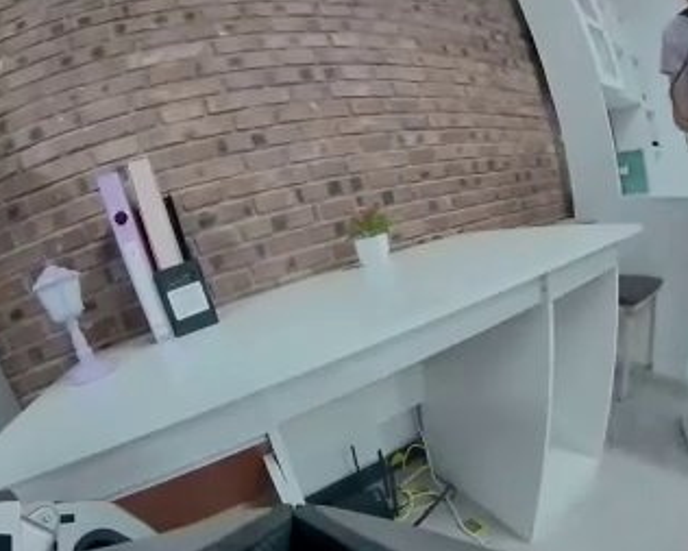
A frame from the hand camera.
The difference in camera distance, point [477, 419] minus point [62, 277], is four hundred three millimetres.
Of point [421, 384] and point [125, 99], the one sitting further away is point [421, 384].
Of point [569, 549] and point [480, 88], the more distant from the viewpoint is point [480, 88].
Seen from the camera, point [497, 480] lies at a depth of seven hundred forty-five millimetres.
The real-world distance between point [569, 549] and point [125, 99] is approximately one thousand six hundred thirty millimetres.
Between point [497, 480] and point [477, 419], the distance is one hundred eighty-three millimetres.
